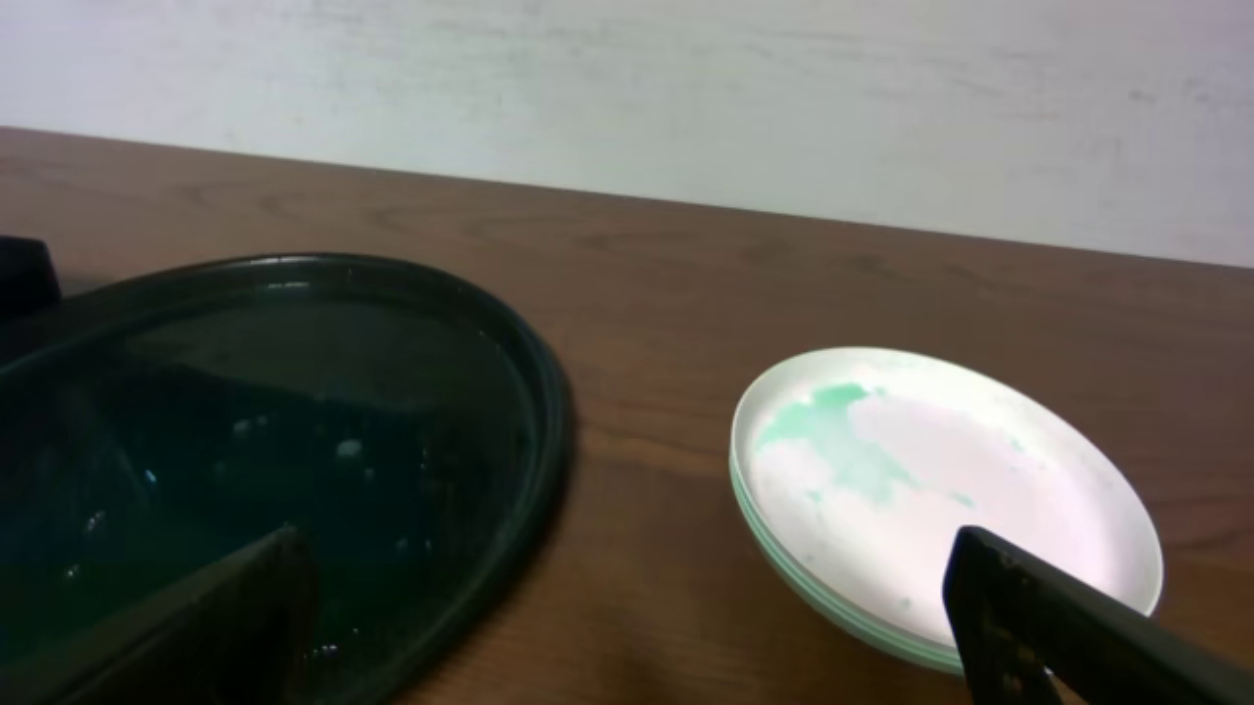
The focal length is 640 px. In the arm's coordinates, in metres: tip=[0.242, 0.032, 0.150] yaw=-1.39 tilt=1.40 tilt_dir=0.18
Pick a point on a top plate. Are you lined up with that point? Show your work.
Top plate: pixel (941, 492)
Spot straight below the gripper: below the picture
Gap right in the picture ≈ 0.159 m
Gap up in the picture ≈ 0.162 m
Picture right, in the arm's axes = (cos(yaw), sin(yaw)) = (cos(-1.39), sin(-1.39)) = (0.180, -0.984)
Picture up, in the arm's axes = (-sin(yaw), cos(yaw)) = (0.984, 0.180)
Move = gap right · picture right + gap up · picture up = 0.159 · (0.180, -0.984) + 0.162 · (0.984, 0.180) = (0.188, -0.127) m
Target = tip + move = (0.242, 0.032) + (0.188, -0.127) = (0.430, -0.095) m
Distance to move = √(0.188² + (-0.127)²) = 0.227 m
Lined up (within 0.02 m)? 0.227 ≥ 0.02, so no
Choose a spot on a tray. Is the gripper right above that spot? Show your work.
Tray: pixel (277, 470)
Spot straight below the gripper: below the picture
Gap right in the picture ≈ -0.170 m
Gap up in the picture ≈ 0.164 m
Picture right, in the arm's axes = (cos(yaw), sin(yaw)) = (cos(-1.39), sin(-1.39)) = (0.180, -0.984)
Picture up, in the arm's axes = (-sin(yaw), cos(yaw)) = (0.984, 0.180)
Move = gap right · picture right + gap up · picture up = -0.170 · (0.180, -0.984) + 0.164 · (0.984, 0.180) = (0.131, 0.197) m
Target = tip + move = (0.242, 0.032) + (0.131, 0.197) = (0.373, 0.229) m
Distance to move = √(0.131² + 0.197²) = 0.237 m
Lined up (within 0.02 m)? 0.237 ≥ 0.02, so no
